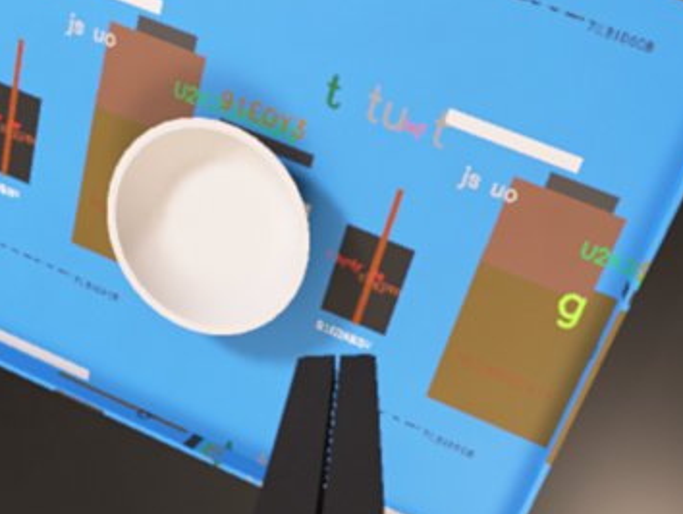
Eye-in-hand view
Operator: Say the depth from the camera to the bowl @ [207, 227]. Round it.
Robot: 10 in
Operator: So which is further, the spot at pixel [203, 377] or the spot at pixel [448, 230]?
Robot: The spot at pixel [203, 377]
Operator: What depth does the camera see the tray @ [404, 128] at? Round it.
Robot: 9 in
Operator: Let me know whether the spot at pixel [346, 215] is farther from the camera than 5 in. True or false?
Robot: True
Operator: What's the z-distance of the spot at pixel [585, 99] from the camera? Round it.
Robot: 8 in
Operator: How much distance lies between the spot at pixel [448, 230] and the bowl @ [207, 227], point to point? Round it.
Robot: 3 in
